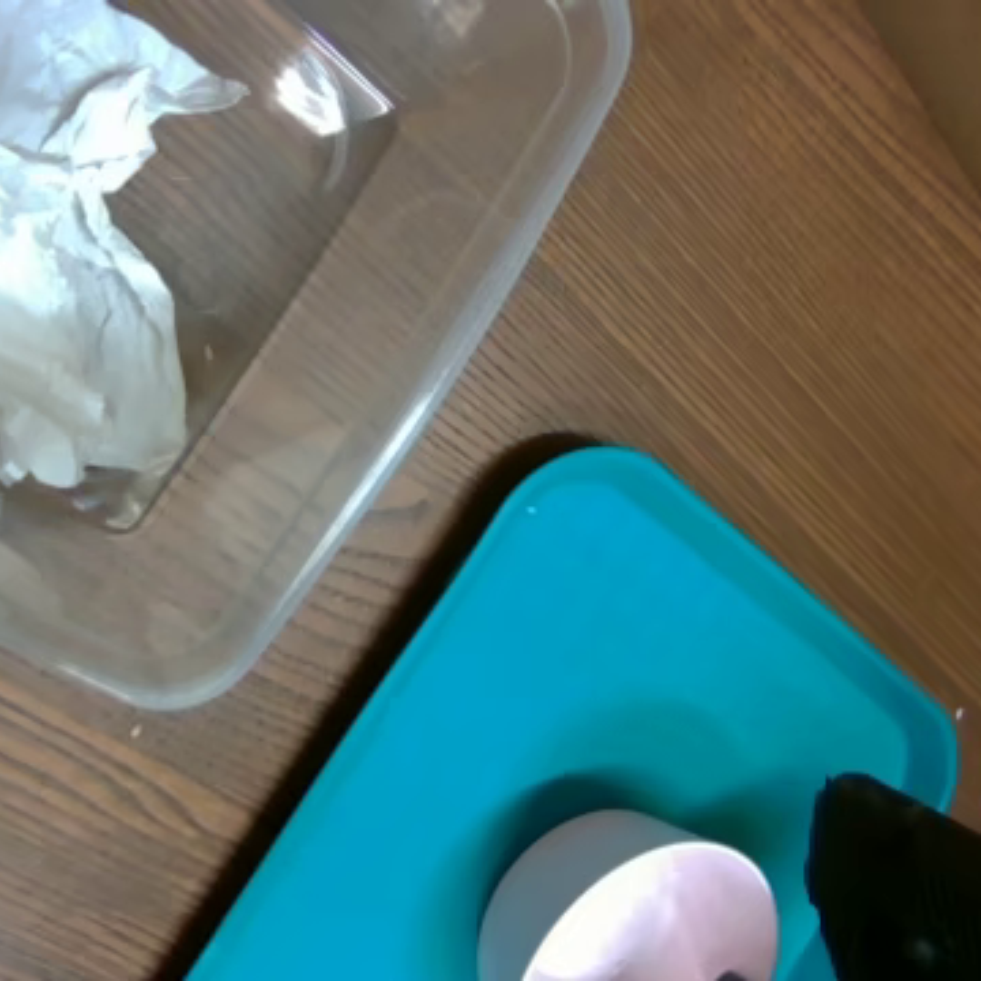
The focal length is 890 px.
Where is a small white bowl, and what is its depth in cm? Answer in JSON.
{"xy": [628, 900], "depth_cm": 31.0}
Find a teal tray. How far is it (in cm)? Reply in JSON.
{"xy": [628, 671], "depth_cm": 34.8}
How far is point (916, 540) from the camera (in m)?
0.404
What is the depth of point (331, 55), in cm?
26.3
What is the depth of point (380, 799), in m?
0.316
